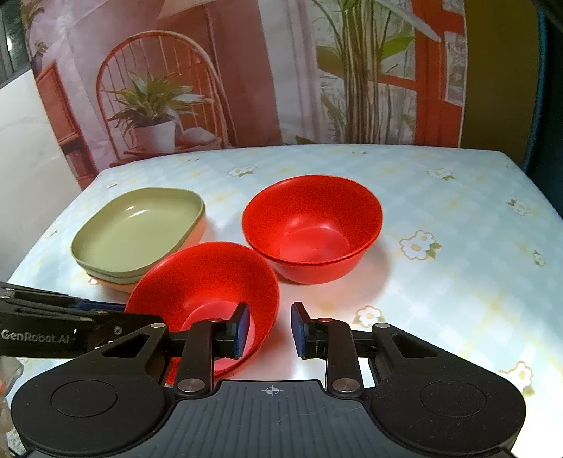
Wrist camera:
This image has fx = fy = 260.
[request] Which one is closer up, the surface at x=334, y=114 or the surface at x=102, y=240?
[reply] That's the surface at x=102, y=240.
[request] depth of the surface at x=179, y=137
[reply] 59.4 cm from the camera.
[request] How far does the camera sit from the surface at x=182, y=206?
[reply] Maybe 31.2 cm.
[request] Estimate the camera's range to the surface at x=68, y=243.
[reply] It's roughly 35.4 cm from the lens.
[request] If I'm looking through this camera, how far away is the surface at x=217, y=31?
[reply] Somewhere near 38.8 cm.
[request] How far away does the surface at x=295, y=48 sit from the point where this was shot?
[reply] The surface at x=295, y=48 sits about 39.3 cm away.
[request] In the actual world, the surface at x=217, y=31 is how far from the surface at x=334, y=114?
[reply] Best guess: 29.8 cm.
